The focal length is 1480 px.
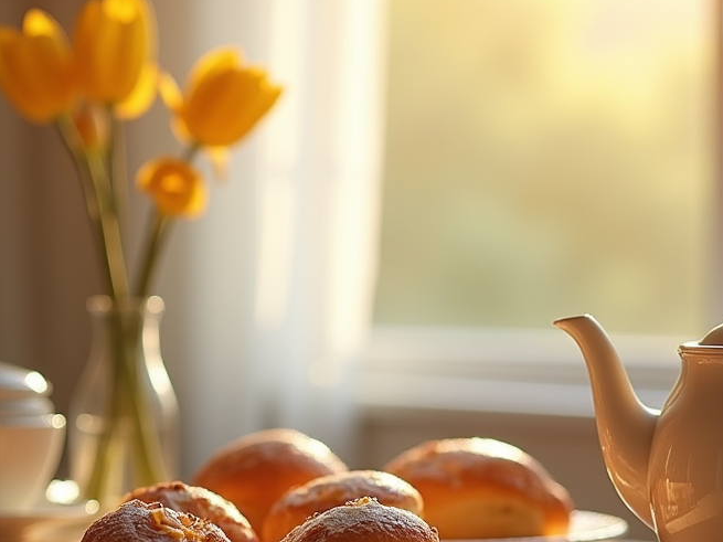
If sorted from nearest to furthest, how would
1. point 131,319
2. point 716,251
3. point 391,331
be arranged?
point 131,319
point 716,251
point 391,331

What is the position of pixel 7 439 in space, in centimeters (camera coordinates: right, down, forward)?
(-30, 14, 124)

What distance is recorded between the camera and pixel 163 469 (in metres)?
1.37

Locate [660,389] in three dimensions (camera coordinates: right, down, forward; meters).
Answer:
(0.49, 0.19, 2.42)

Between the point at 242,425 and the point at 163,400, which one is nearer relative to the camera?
the point at 163,400

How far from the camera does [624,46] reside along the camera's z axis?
2595mm

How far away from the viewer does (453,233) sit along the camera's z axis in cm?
282

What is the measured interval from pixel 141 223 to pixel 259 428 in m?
0.41

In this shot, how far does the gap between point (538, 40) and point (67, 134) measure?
1.45 meters

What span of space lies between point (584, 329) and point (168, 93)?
57 cm

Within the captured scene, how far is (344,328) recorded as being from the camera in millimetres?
2477

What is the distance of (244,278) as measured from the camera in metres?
2.52

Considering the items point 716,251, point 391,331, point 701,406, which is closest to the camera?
point 701,406

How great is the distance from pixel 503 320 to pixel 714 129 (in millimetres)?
596

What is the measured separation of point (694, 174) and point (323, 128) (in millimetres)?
641

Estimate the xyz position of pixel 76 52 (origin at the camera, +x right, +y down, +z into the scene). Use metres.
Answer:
(-0.26, -0.20, 1.35)

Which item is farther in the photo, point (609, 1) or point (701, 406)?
point (609, 1)

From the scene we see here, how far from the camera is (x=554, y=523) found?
3.76ft

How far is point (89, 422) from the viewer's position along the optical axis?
4.50 feet

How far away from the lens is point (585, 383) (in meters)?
2.55

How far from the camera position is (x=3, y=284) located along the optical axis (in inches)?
112

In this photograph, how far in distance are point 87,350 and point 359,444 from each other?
61 centimetres

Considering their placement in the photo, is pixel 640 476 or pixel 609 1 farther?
pixel 609 1
